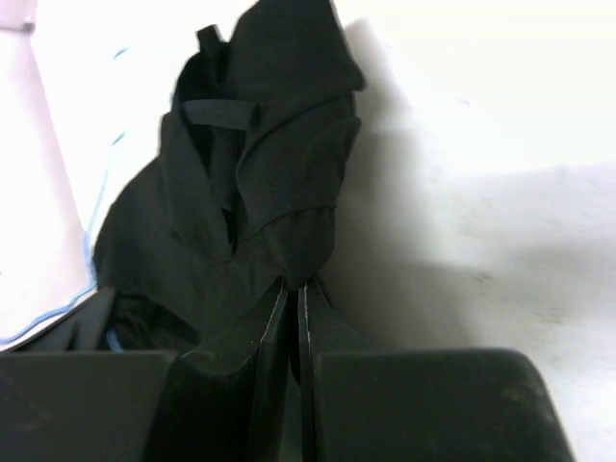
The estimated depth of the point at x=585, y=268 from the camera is 5.6 inches.
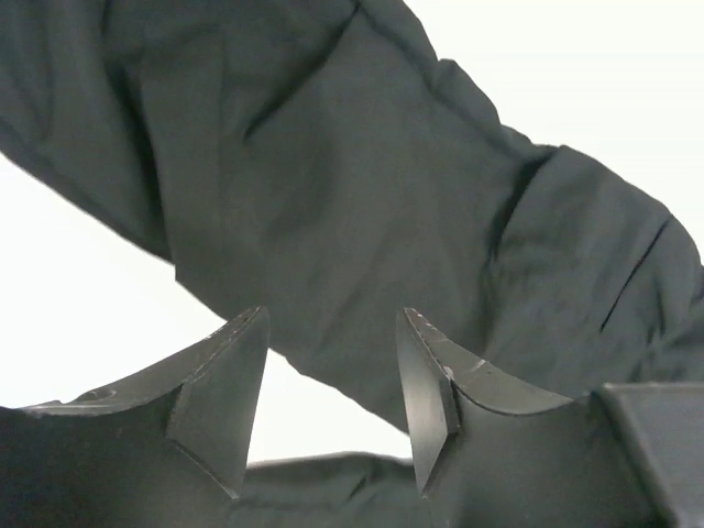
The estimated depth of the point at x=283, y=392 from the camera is 11.0 inches.
